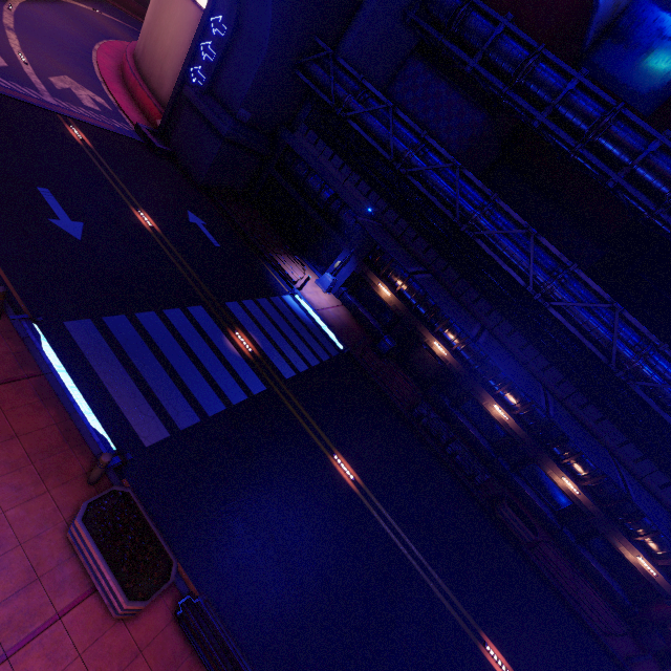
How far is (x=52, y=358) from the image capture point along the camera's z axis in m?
8.82

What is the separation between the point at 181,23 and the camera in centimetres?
2175

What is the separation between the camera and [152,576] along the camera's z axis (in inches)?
254

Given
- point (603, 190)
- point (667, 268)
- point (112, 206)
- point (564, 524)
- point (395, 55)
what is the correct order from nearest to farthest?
point (112, 206), point (564, 524), point (395, 55), point (603, 190), point (667, 268)

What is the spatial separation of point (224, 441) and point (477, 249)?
53.4 ft

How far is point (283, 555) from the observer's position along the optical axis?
9258mm

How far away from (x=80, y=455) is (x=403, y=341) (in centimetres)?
1759

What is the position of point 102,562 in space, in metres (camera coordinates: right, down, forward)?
(-4.22, 4.11, 6.07)

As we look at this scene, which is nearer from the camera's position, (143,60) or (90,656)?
(90,656)

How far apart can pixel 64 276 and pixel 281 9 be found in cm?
1717

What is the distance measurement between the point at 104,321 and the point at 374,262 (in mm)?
15548

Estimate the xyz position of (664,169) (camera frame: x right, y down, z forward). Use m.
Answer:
(15.90, -8.04, 16.23)

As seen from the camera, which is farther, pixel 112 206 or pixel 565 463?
pixel 565 463

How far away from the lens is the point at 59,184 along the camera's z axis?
13703 mm

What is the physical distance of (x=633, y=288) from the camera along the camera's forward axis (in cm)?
3281

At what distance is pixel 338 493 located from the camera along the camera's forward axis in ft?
39.2

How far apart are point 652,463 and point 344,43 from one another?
2915cm

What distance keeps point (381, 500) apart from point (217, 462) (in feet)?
21.9

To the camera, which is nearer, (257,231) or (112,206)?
(112,206)

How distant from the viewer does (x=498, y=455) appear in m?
20.4

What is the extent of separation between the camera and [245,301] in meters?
16.4

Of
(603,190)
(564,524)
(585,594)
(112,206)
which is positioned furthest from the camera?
(603,190)

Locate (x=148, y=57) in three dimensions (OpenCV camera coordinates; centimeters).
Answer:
(-1364, -2029, 2445)
